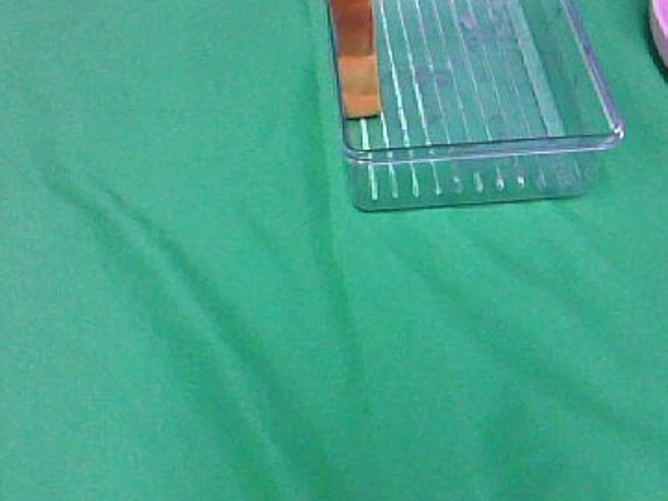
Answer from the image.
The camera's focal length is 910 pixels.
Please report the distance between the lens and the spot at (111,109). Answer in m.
about 0.502 m

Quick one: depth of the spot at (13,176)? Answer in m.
about 0.472 m

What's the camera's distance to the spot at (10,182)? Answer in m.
about 0.471 m

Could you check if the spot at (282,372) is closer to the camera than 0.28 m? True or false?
false

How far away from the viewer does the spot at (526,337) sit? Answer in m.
about 0.416 m

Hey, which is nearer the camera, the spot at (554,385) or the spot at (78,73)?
the spot at (554,385)

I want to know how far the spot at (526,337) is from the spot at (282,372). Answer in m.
about 0.111 m

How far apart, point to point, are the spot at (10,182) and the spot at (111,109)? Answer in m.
about 0.069 m

